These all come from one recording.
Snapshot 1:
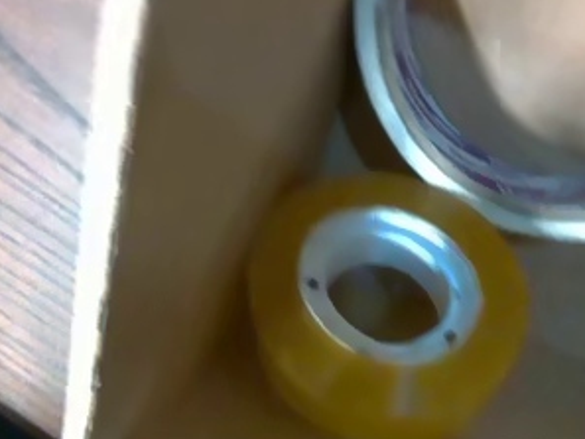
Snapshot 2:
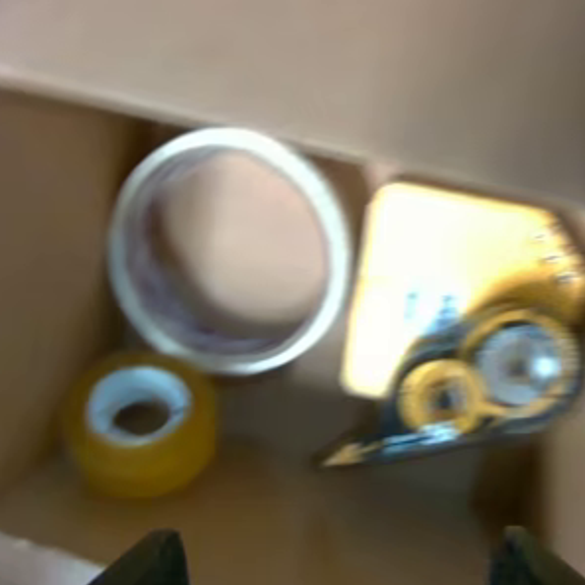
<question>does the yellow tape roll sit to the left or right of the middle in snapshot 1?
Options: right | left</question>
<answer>right</answer>
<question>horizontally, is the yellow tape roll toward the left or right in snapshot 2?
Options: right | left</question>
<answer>left</answer>
